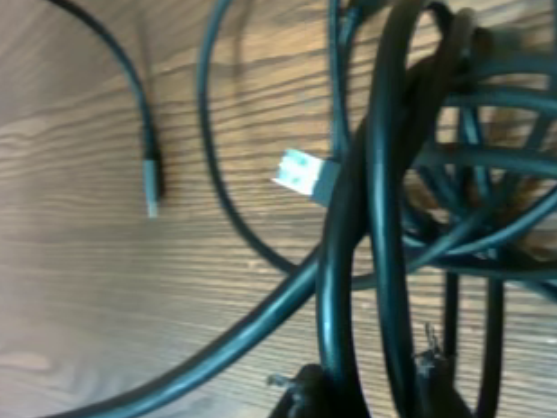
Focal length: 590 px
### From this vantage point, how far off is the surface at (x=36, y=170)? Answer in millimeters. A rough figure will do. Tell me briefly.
About 395 mm.

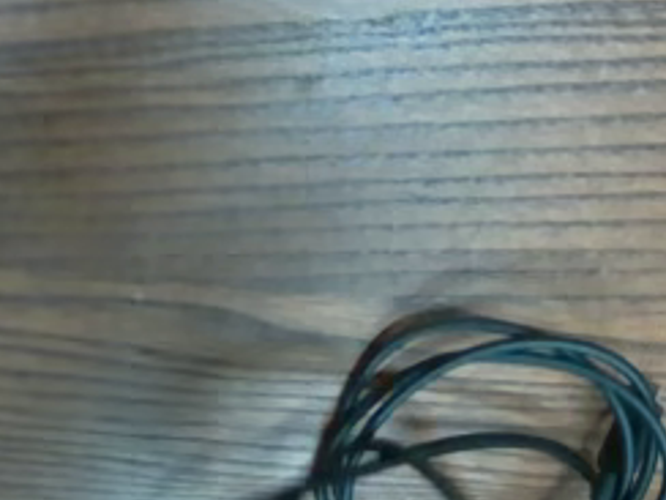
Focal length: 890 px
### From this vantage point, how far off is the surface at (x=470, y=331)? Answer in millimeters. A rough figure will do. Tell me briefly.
About 262 mm.

